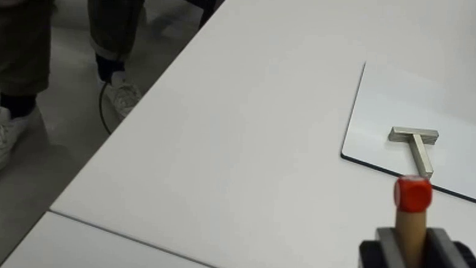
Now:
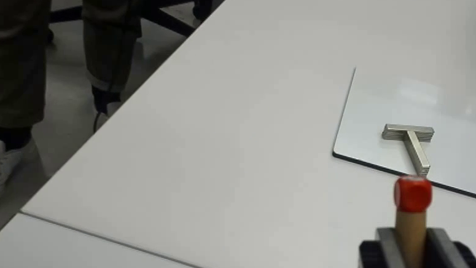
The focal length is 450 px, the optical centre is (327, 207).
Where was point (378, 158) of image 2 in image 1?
[384, 161]
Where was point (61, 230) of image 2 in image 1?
[87, 228]
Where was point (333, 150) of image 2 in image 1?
[341, 151]
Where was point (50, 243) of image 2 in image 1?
[77, 241]
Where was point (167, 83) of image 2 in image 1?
[182, 79]
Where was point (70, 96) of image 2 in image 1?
[72, 62]
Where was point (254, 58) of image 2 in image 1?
[266, 52]
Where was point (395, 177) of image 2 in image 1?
[397, 178]
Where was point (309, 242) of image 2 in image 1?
[316, 244]
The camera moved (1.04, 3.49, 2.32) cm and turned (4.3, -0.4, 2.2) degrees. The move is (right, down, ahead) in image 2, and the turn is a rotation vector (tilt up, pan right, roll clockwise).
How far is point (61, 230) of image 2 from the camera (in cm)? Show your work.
Same point in image 1: (87, 228)
Lens distortion: small
With the camera's turn undone = (87, 228) rotated by (-4.3, 0.4, -2.2) degrees = (91, 271)
Parallax in y = 271 − 230 = 41 px
Pixels from centre = 271 − 207 = 64 px
Depth = (focal length × move down − pixels from centre × move ahead) ÷ parallax = (450 × 3.49 − 64 × 2.32) ÷ 41 = (1570.5 − 148.48) ÷ 41 = 1422.02 ÷ 41 = 34.7 cm
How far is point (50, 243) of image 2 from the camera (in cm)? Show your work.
Same point in image 1: (77, 241)
Lens distortion: small
With the camera's turn undone = (77, 241) rotated by (-4.3, 0.4, -2.2) degrees = (81, 285)
Parallax in y = 285 − 243 = 42 px
Pixels from centre = 285 − 207 = 78 px
Depth = (focal length × move down − pixels from centre × move ahead) ÷ parallax = (450 × 3.49 − 78 × 2.32) ÷ 42 = (1570.5 − 180.96) ÷ 42 = 1389.54 ÷ 42 = 33.1 cm
